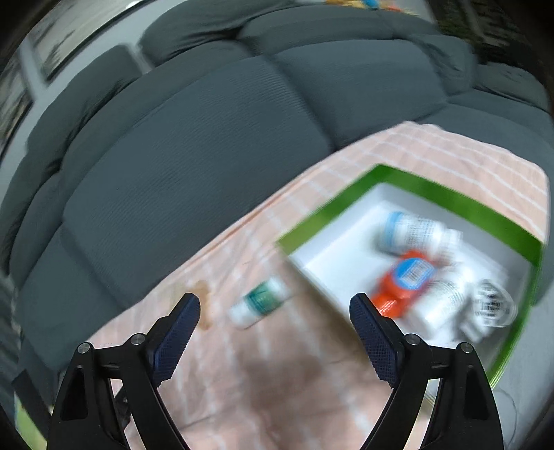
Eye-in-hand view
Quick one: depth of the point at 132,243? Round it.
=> About 17 in.
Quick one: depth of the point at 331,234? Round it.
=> About 12 in.
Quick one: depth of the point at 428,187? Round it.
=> About 9 in.
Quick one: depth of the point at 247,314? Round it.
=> About 11 in.
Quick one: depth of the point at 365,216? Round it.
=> About 13 in.
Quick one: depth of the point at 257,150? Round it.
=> About 17 in.
